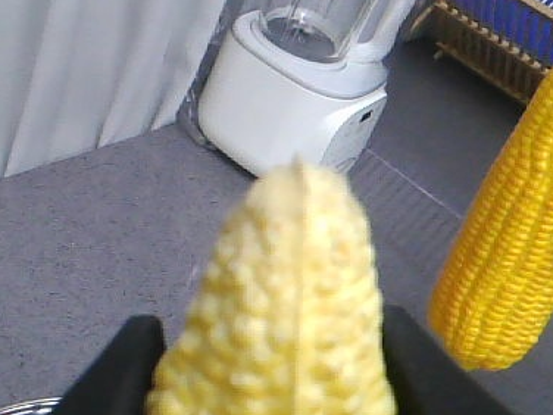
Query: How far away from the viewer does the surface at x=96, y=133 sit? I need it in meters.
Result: Close to 0.874 meters.
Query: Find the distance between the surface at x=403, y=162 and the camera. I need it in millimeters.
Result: Roughly 1132 millimeters from the viewpoint.
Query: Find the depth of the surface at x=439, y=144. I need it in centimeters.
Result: Looks like 122.3 centimeters.
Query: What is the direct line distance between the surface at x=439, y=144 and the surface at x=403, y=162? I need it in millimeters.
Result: Around 124 millimeters, point to point.
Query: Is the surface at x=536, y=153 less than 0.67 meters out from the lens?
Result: Yes
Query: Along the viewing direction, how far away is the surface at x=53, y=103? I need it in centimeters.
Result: Its depth is about 77.2 centimeters.
